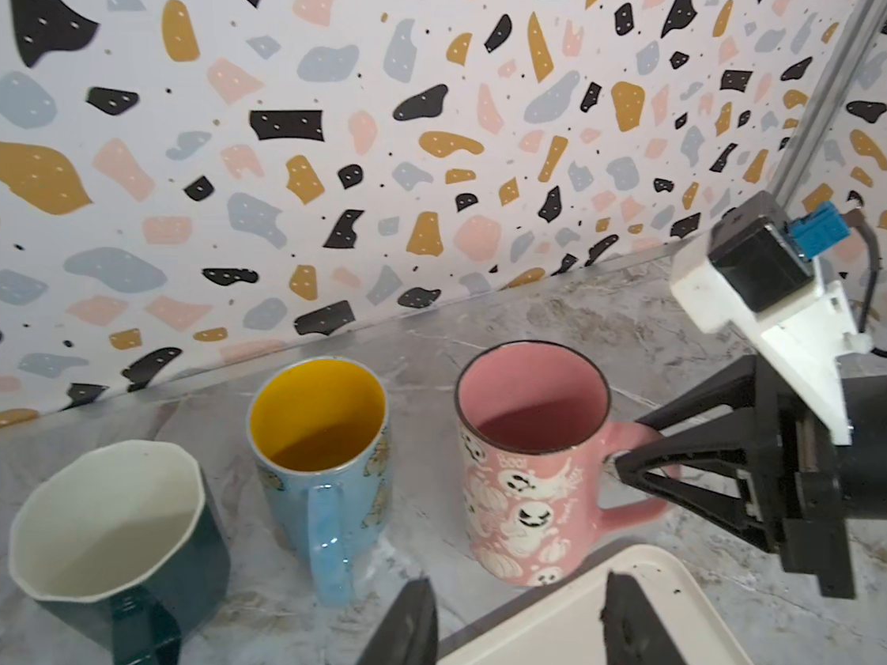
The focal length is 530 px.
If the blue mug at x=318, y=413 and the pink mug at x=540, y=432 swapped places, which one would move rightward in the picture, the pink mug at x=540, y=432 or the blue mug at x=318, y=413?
the blue mug
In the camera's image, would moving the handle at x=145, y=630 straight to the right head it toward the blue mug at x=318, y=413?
yes
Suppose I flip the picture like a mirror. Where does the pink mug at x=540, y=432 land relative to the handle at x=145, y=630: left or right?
left
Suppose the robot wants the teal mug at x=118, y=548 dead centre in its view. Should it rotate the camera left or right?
left
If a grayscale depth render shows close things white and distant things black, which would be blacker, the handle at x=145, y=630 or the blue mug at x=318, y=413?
the blue mug
